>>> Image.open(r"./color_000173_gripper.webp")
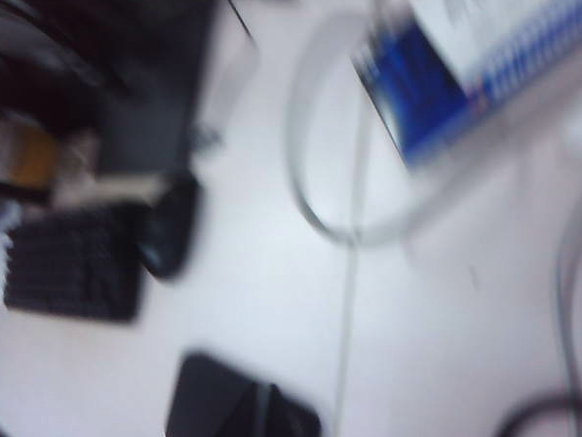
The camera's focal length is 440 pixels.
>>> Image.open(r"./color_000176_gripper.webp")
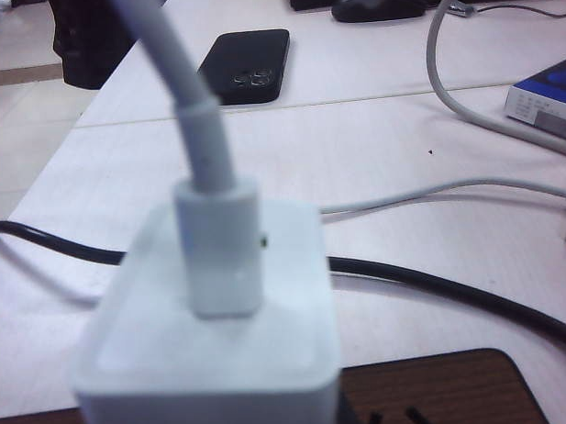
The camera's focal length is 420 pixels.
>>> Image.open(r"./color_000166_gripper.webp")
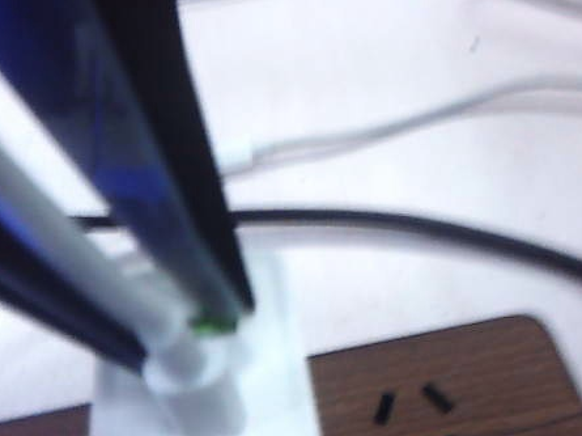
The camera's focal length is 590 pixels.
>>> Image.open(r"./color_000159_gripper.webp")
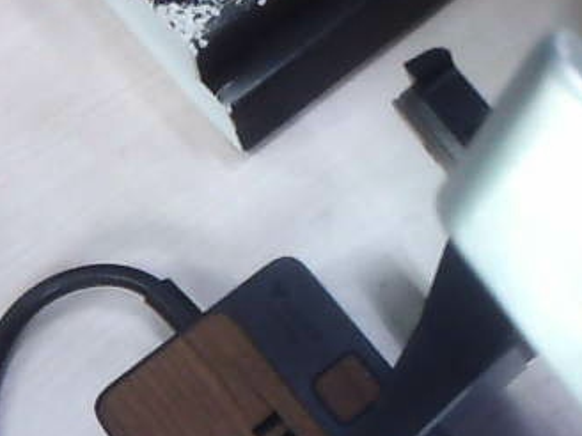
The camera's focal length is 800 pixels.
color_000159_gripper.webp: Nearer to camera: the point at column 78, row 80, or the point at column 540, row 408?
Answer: the point at column 540, row 408
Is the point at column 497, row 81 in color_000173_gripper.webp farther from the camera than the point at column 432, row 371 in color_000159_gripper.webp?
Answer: yes
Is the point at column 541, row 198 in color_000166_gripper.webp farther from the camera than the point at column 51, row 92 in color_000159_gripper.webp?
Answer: no
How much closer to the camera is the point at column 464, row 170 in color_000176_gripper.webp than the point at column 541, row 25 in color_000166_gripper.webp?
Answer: 4.4 cm
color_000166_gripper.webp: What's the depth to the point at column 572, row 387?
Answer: 15.4 cm
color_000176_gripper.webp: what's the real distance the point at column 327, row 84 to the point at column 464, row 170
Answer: 16.8 cm
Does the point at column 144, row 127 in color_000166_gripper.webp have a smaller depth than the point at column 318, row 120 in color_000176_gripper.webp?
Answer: yes
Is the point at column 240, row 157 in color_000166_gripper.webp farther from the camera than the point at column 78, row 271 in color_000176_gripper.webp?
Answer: yes
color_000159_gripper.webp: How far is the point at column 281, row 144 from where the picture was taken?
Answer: 28.0 cm
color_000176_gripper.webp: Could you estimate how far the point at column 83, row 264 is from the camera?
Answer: 23.8 cm
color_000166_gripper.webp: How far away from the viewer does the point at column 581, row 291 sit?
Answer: 20.6 cm
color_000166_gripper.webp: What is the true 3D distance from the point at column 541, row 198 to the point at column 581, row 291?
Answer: 4.5 cm
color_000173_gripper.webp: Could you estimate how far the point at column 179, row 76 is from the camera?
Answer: 54.4 cm
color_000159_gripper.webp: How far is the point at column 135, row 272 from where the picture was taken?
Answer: 26.0 cm
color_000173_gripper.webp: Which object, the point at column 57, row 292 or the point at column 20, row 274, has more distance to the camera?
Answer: the point at column 20, row 274
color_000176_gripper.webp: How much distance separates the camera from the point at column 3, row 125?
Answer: 218.7 cm
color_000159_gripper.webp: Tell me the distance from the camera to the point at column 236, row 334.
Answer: 22.6 cm
